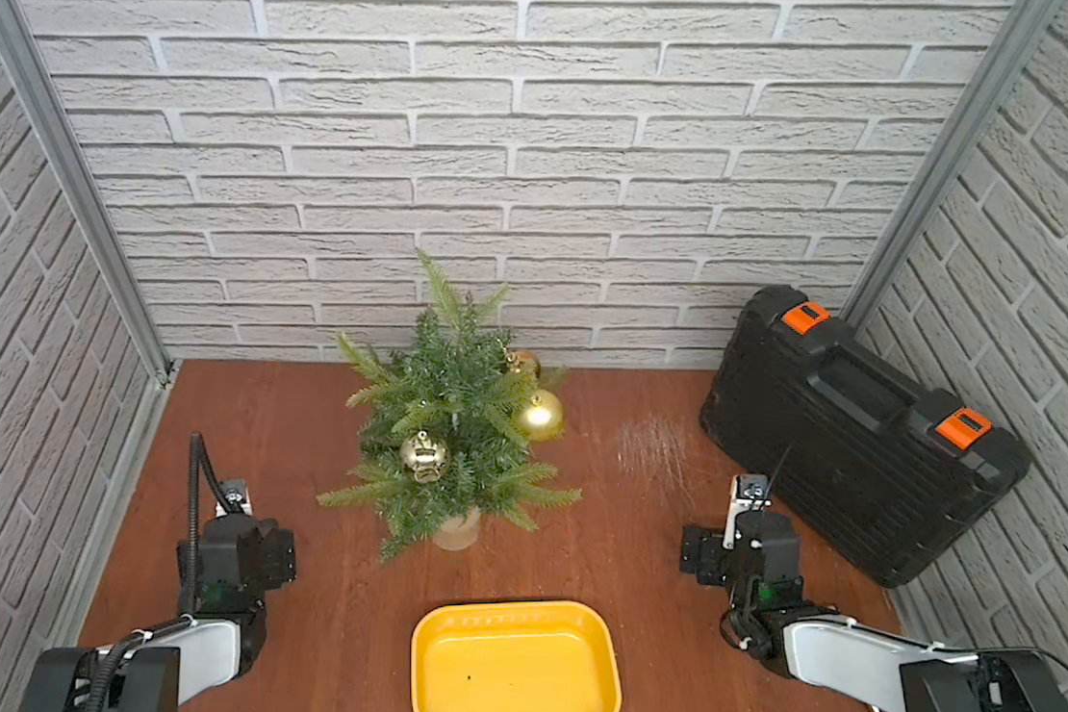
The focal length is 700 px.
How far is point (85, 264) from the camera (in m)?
1.03
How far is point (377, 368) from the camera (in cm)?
81.6
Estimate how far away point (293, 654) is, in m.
0.91
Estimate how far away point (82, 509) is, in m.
1.03
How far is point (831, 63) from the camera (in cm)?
87.3
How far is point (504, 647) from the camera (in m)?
0.90
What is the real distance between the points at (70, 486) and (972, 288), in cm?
126.5
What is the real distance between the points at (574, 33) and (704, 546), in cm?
64.5
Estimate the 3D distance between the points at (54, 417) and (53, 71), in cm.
44.2
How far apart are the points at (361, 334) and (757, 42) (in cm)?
71.4
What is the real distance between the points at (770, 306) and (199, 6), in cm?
79.9
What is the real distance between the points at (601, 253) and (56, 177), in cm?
79.6
